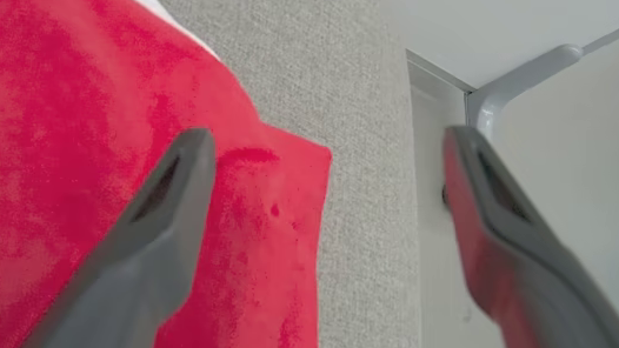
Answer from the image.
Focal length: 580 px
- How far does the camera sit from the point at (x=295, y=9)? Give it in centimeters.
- Approximately 27.1 cm.
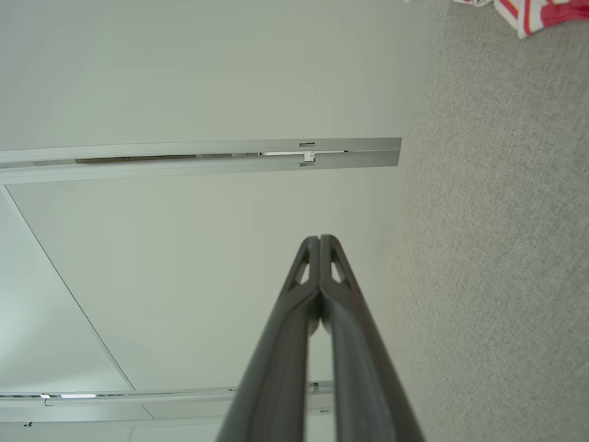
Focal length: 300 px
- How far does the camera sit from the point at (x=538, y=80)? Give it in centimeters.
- Approximately 15.1 cm.
